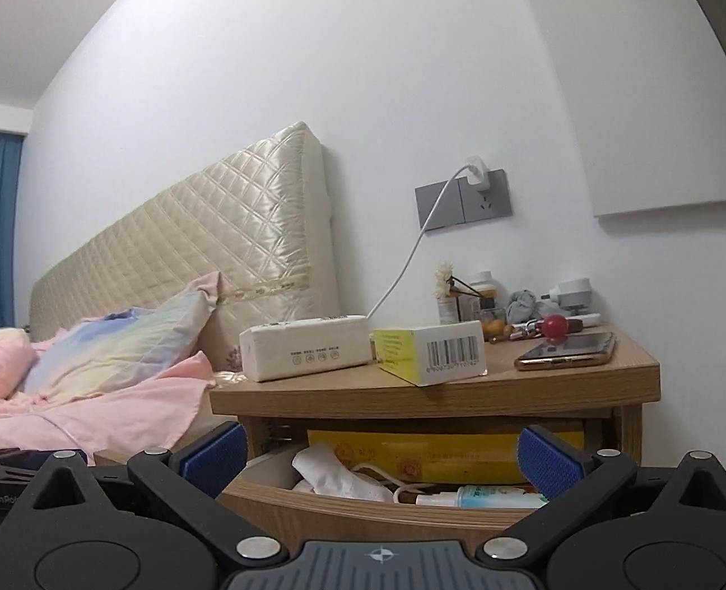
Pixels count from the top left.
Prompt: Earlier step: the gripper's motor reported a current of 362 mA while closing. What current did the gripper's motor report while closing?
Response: The gripper's motor reported a current of 362 mA.

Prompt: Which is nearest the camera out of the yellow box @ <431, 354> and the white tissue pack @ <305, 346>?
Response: The yellow box

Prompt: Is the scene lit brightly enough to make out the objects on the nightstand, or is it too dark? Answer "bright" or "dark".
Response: Bright

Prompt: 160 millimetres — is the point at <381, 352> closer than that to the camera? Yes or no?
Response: No

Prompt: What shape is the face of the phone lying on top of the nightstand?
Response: Rectangular

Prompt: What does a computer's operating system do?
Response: An operating system manages the computer's hardware and lets other programs run on it.

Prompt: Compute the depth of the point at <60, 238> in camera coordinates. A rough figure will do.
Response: About 1625 millimetres

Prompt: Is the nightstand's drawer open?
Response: Yes, it is open.

